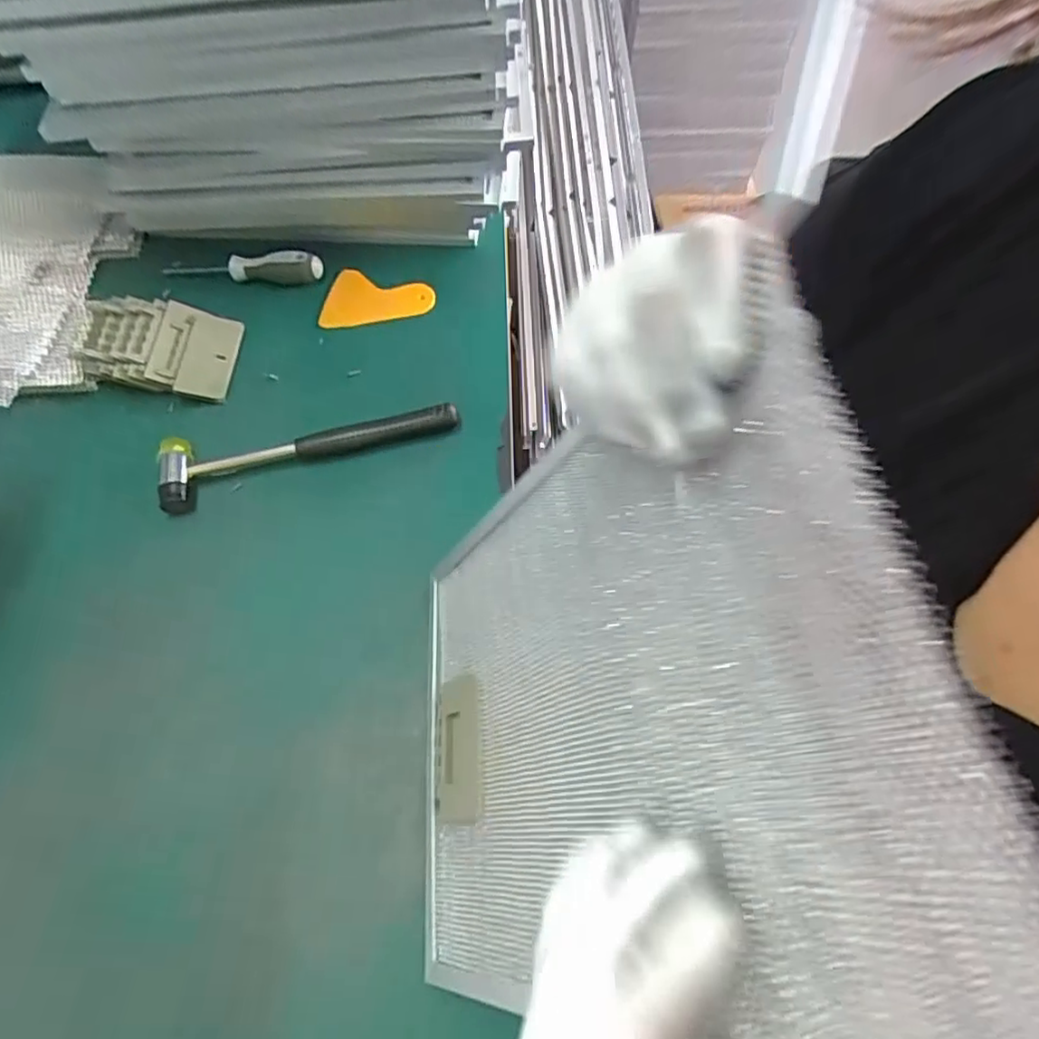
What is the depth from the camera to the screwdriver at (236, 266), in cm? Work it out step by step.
Edges: (163, 268), (324, 267)
Physical size across the view ≈ 15.4 cm
Size in pixels = sqrt((324 - 163)^2 + (268 - 267)^2) = 161 px
Focal length ≈ 640 px
Distance from the camera = focal length * physical size / size in pixels = 640 * 15.4 / 161 = 61.2 cm
